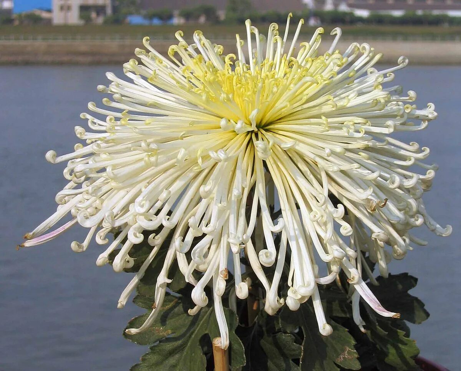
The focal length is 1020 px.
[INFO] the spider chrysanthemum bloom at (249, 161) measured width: 17.0 cm.
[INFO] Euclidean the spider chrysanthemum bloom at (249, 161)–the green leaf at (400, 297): 11.6 cm.
